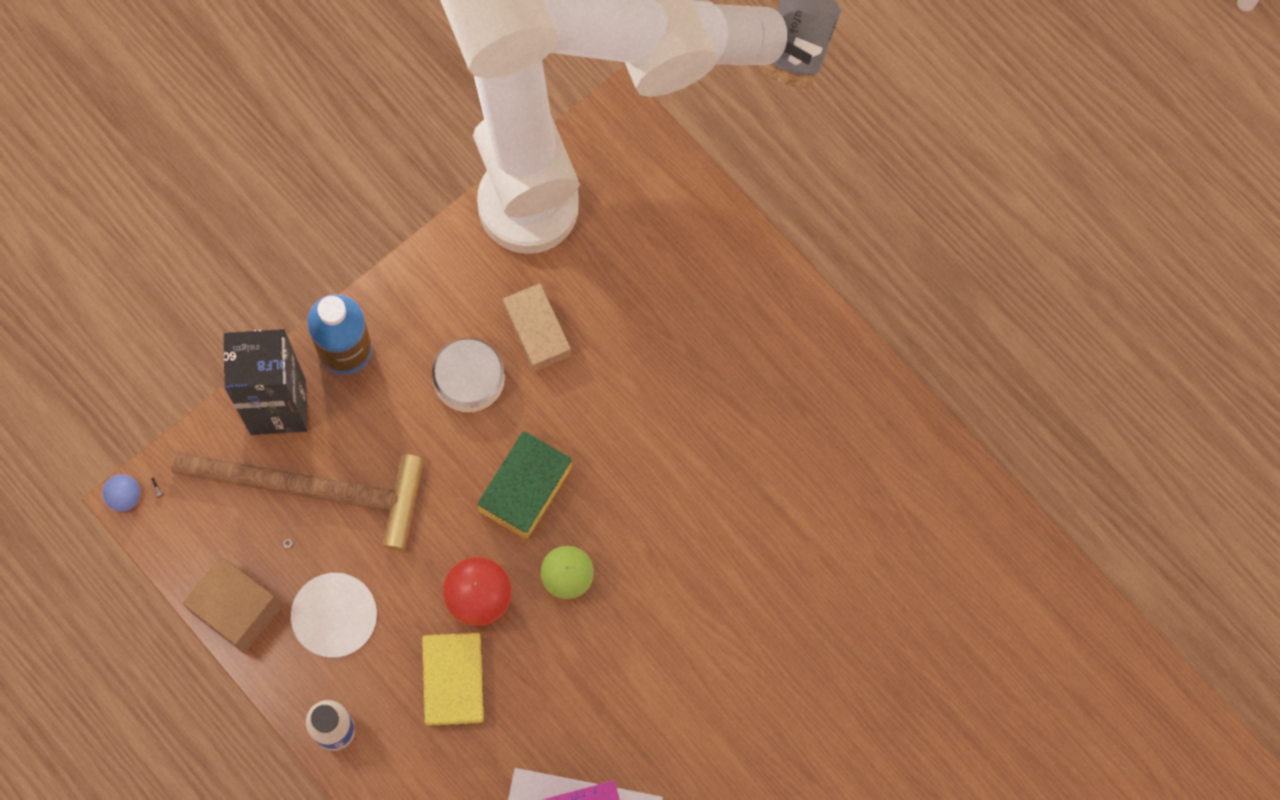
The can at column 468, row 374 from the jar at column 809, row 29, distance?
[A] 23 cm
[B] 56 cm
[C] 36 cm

B

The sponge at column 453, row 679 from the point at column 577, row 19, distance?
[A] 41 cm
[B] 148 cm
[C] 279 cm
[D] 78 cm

D

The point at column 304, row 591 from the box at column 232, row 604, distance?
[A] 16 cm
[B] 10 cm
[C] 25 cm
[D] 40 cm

B

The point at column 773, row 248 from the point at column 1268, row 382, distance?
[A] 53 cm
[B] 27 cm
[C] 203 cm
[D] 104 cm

D

